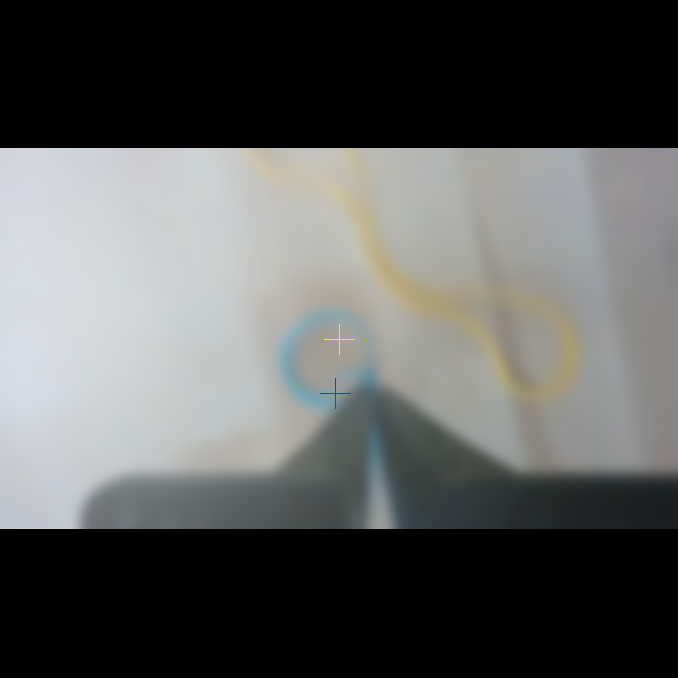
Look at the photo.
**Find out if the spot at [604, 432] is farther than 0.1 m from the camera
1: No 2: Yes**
2

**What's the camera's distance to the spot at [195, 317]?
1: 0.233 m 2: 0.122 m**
2

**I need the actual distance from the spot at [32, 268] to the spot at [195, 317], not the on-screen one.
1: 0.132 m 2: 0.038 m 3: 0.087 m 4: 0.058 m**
4

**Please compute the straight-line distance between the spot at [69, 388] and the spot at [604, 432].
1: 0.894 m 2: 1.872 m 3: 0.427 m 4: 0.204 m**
4

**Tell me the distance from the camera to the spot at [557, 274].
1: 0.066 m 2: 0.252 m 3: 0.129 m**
3

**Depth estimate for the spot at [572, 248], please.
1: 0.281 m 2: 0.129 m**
2

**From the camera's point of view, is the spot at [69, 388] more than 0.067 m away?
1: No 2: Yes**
2

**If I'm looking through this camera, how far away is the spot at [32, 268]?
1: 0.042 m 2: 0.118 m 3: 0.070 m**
2

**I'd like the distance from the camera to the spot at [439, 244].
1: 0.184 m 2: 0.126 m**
2

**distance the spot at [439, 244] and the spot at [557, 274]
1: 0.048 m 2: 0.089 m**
1

